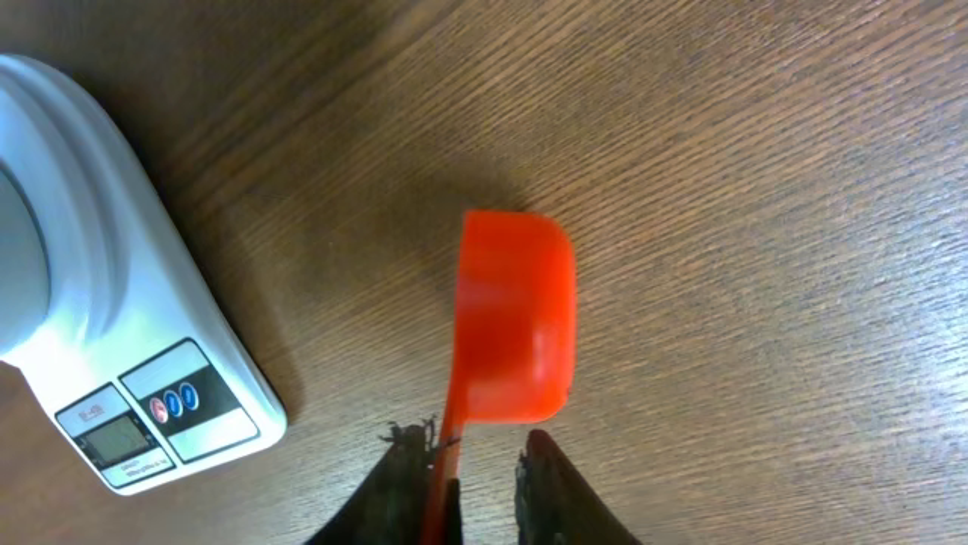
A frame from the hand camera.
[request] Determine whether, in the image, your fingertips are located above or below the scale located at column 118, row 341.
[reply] In the image, the fingertips are below the scale located at column 118, row 341.
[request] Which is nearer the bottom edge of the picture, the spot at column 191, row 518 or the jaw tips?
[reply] The spot at column 191, row 518 is closer to the bottom edge than the jaw tips.
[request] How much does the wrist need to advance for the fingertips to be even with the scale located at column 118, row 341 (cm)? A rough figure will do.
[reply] 12 cm along the approach axis.
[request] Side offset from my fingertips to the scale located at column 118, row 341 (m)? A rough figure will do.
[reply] 0.17 m left or so.
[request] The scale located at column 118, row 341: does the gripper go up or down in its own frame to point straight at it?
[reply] The gripper should go down.
